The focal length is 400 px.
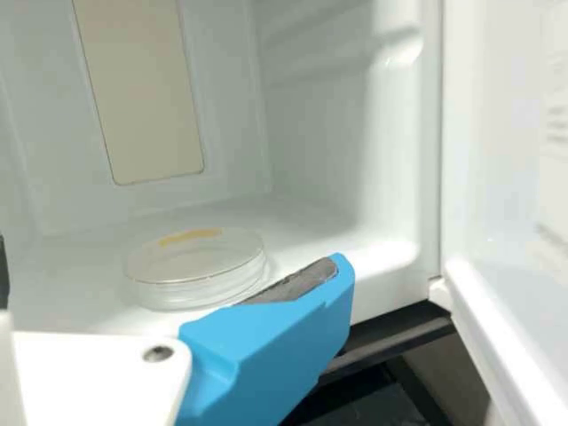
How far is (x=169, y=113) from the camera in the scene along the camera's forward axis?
0.455 m

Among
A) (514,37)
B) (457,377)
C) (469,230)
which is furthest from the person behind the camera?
(457,377)

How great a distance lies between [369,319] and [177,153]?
303 millimetres

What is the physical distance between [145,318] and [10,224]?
27.0 cm

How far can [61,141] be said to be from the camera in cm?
43.5

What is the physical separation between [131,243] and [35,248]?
0.112m

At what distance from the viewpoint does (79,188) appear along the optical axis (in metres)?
0.451

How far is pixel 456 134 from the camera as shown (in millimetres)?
236

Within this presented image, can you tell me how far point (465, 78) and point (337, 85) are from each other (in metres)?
0.131

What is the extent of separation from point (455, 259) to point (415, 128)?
0.283ft

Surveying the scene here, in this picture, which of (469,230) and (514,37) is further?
(469,230)

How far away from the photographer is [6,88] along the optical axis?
0.413m

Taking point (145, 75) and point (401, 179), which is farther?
point (145, 75)

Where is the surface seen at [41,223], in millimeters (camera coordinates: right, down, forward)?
(-270, 12, 448)

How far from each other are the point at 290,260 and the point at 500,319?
0.139 metres

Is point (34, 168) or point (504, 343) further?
point (34, 168)

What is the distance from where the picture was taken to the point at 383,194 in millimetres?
298

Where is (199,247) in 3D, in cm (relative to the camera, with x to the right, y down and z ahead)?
(-6.6, 2.7, 31.2)

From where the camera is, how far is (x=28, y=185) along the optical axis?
0.436 metres

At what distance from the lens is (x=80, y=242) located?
41.1 cm

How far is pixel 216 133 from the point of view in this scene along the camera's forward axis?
0.475 m

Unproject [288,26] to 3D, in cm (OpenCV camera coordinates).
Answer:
(0.5, -18.7, 40.3)

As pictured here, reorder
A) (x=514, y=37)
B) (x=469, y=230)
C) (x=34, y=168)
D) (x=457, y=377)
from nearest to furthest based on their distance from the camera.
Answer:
(x=514, y=37) < (x=469, y=230) < (x=457, y=377) < (x=34, y=168)
